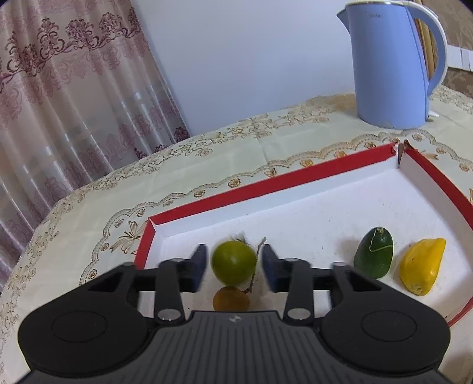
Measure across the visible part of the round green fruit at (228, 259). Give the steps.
Physical size ≈ 3.0 cm
Edges: (214, 251), (252, 274)
Apparent size = sqrt((252 - 214)^2 + (274 - 251)^2) = 44 px
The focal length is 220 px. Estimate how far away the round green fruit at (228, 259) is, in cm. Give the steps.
Distance = focal length * physical size / apparent size = 220 * 3.0 / 44 = 15.0 cm
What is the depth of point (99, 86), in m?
0.776
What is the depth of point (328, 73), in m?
0.893
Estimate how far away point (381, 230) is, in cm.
13.2
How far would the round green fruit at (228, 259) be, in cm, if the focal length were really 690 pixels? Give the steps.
Distance = focal length * physical size / apparent size = 690 * 3.0 / 44 = 47.0 cm
